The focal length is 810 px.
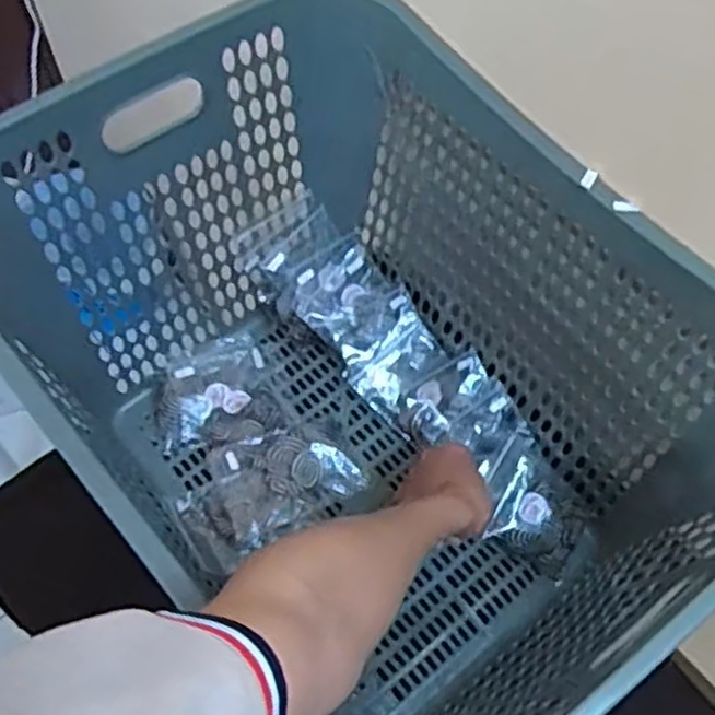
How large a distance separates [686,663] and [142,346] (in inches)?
24.22

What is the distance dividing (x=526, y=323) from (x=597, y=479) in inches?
6.72

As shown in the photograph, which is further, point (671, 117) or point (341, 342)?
point (341, 342)

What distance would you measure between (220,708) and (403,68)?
57.4 centimetres

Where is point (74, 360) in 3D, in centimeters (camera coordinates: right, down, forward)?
(-27.5, 0.5, 79.7)

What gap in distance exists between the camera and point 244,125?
760 millimetres

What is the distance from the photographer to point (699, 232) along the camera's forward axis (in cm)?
75.2

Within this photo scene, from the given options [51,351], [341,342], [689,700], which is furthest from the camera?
[341,342]

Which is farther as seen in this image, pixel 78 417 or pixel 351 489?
pixel 351 489

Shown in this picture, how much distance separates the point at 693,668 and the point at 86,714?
2.033 ft

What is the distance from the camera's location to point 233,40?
0.693 meters

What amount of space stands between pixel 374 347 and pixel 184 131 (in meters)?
0.280

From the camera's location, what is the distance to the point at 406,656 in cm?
74.7

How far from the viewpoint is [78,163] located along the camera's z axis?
0.674 metres

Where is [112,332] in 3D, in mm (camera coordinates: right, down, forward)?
(-245, -22, 818)

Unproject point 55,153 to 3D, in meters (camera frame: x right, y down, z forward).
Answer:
(-0.236, -0.157, 0.651)

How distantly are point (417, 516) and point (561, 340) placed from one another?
284 millimetres

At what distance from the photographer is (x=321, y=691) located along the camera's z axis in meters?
0.365

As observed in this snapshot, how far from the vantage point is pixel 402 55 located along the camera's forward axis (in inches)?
27.68

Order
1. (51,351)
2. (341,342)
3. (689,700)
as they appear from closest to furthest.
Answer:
(689,700) → (51,351) → (341,342)

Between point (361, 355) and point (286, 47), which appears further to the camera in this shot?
point (361, 355)

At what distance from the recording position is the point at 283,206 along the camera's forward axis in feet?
2.804

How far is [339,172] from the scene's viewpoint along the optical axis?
2.832 ft
